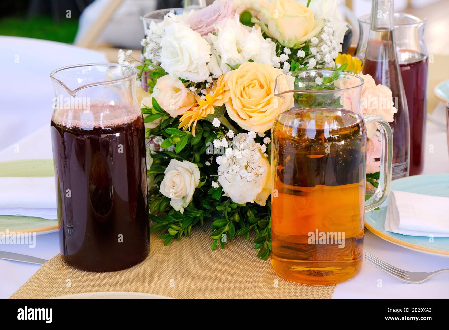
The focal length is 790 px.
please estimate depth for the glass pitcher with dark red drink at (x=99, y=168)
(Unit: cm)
approximately 84.7 cm
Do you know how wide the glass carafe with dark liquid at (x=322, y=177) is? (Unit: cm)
approximately 12.3 cm
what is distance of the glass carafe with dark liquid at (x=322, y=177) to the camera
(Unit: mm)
approximately 825 mm
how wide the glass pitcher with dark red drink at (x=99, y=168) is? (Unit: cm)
approximately 9.7 cm
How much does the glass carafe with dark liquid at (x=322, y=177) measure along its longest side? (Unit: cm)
approximately 22.6 cm
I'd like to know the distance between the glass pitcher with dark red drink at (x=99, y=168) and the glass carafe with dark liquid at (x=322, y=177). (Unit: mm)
approximately 236 mm
